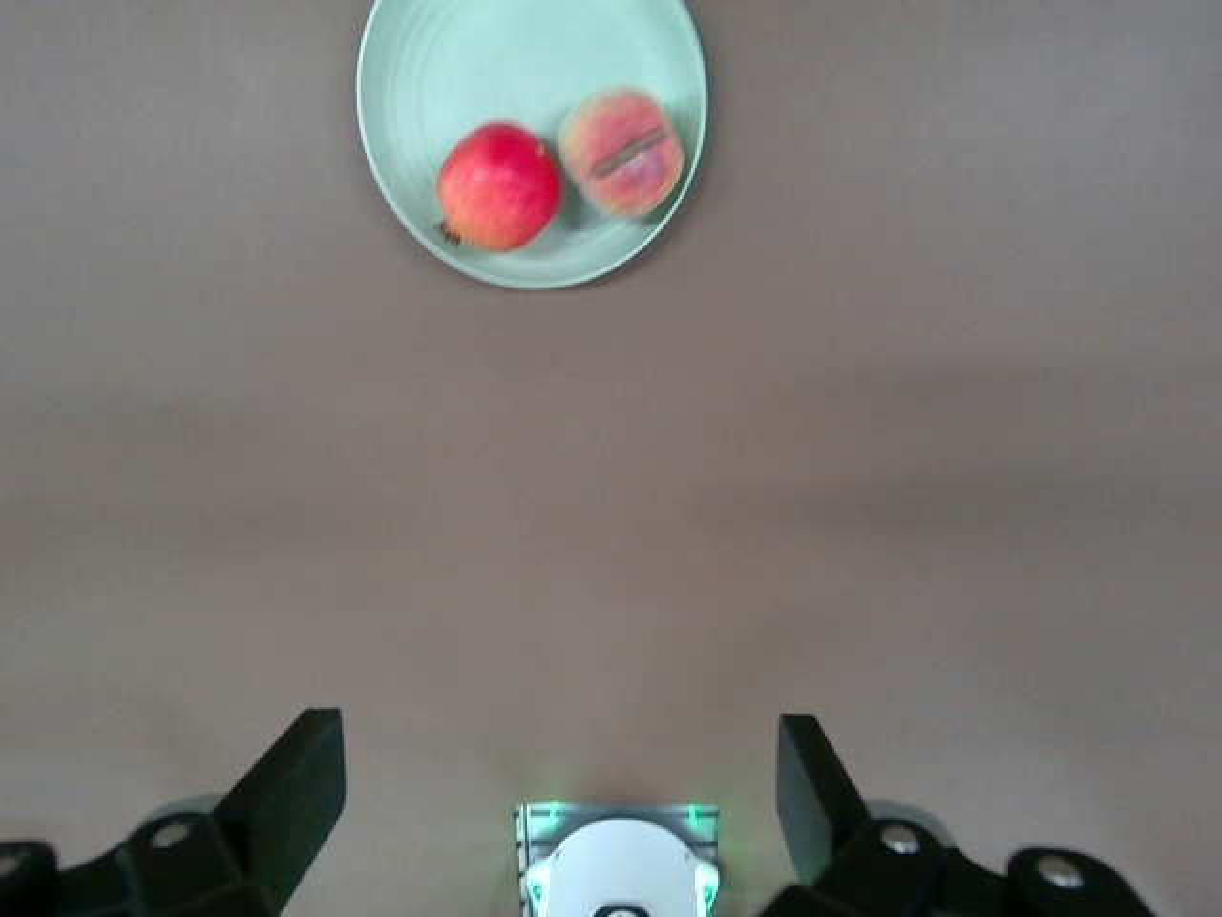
1. For my lab report, what is the width of the peach at pixel (621, 151)?
Options: 139 millimeters | 69 millimeters
69 millimeters
2. the red fruit at pixel (499, 180), width
Options: 18 millimeters | 78 millimeters | 37 millimeters
78 millimeters
